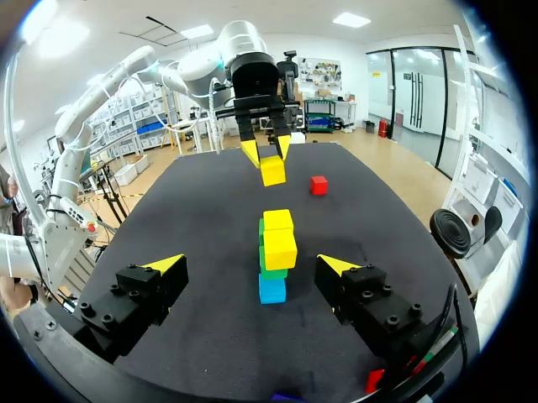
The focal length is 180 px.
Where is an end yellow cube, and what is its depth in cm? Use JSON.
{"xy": [275, 218], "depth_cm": 19.3}
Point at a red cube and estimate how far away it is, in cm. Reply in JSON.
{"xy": [318, 182], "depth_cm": 36.7}
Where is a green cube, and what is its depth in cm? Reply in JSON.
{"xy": [267, 274], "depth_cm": 18.6}
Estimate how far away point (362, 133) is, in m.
3.648
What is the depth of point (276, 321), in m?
0.169
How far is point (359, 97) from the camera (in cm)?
369.1
